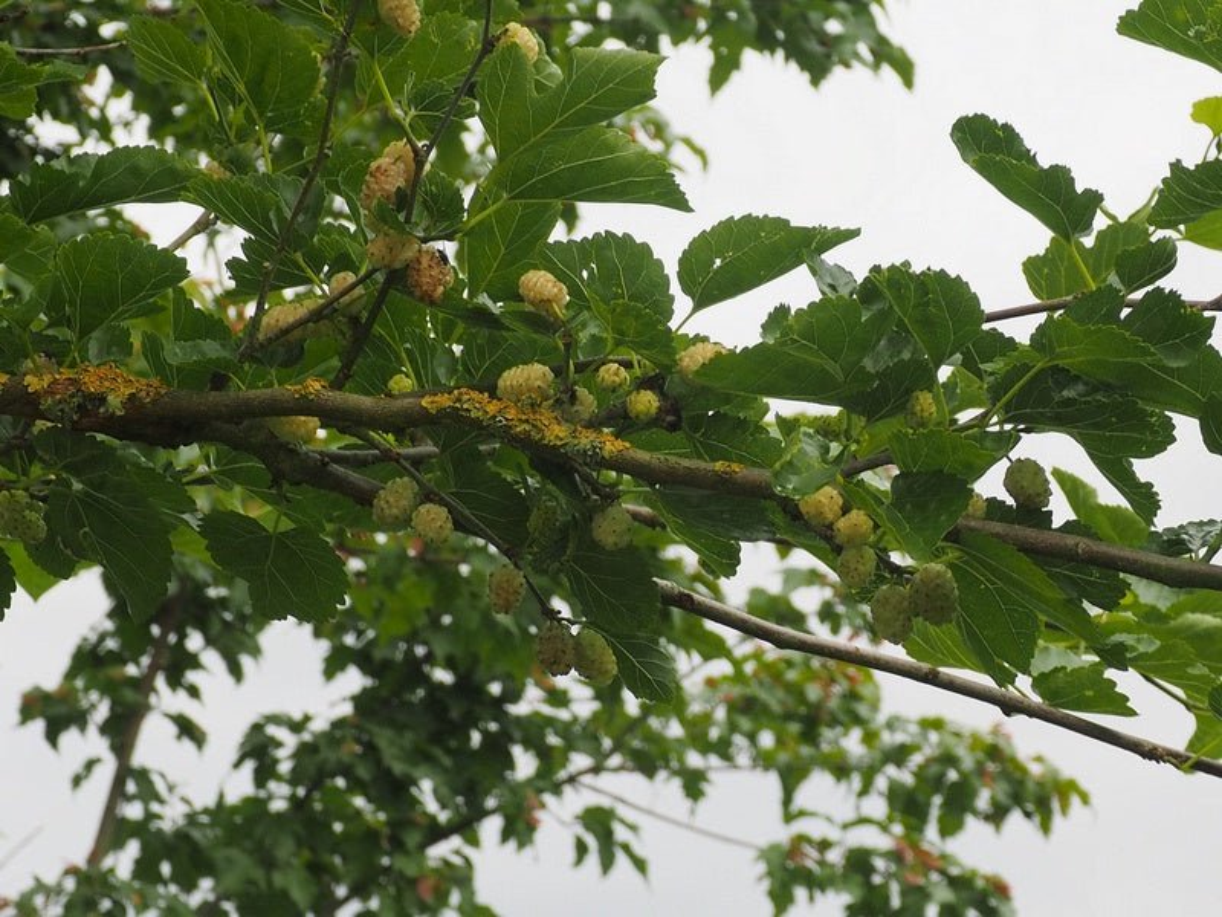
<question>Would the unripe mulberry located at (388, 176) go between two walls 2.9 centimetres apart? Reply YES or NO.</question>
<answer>YES</answer>
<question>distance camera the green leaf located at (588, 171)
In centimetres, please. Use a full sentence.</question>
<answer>In camera coordinates, the green leaf located at (588, 171) has a depth of 58.9 centimetres.</answer>
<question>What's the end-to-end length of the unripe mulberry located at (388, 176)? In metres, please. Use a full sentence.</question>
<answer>In the real world, the longest dimension of the unripe mulberry located at (388, 176) is about 0.022 metres.</answer>
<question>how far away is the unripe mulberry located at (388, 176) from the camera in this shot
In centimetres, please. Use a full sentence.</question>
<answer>Measured from the camera, the unripe mulberry located at (388, 176) is 57.8 centimetres away.</answer>
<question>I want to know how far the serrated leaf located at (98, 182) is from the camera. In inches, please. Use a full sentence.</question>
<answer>Looking through the camera, the serrated leaf located at (98, 182) is about 25.5 inches away.</answer>
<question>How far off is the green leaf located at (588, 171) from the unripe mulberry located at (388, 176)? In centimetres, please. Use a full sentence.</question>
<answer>Measured point to point, the unripe mulberry located at (388, 176) and the green leaf located at (588, 171) are 5.5 centimetres apart.</answer>
